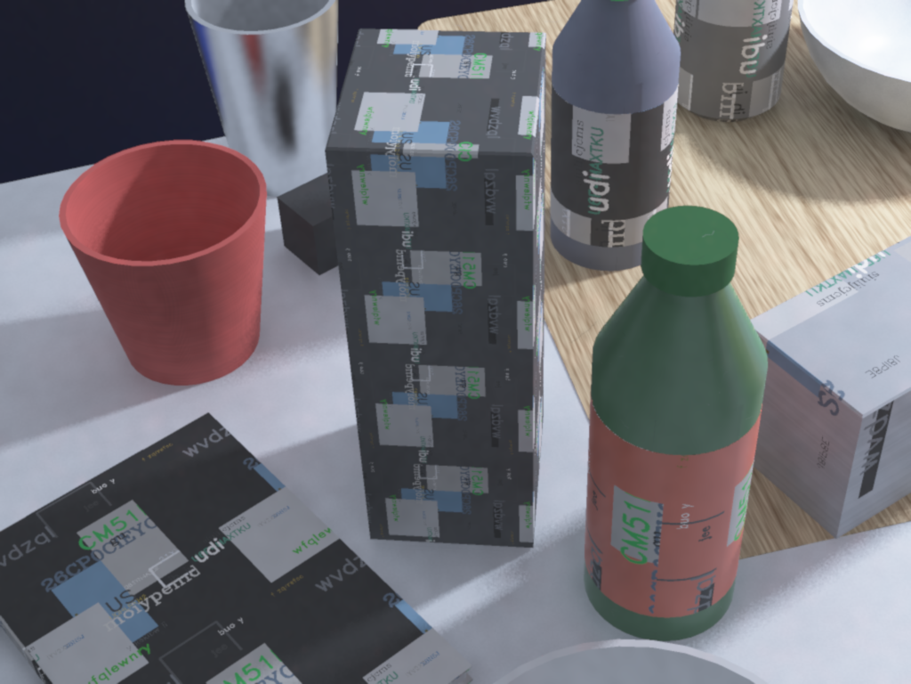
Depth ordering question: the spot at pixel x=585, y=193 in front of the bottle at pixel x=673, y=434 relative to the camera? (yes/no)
No.

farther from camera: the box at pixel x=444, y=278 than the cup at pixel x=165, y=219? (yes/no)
No.

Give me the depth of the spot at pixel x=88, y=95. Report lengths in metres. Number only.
1.142

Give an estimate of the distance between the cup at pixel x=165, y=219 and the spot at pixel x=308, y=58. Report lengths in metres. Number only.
0.107

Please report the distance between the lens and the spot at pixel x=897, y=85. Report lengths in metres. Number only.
0.732

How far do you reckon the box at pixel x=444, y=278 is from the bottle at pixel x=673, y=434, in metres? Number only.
0.093

